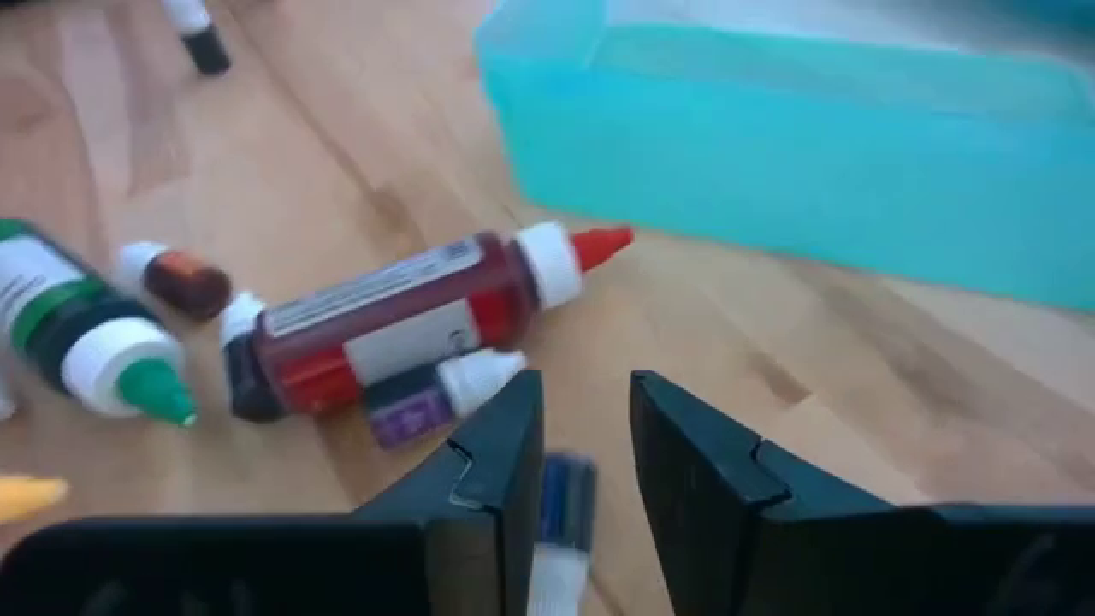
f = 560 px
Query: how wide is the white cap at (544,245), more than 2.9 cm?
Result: no
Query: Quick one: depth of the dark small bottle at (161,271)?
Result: 19.5 cm
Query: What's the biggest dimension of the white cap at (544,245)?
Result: 2.6 cm
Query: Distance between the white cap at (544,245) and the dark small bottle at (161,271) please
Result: 13.7 cm
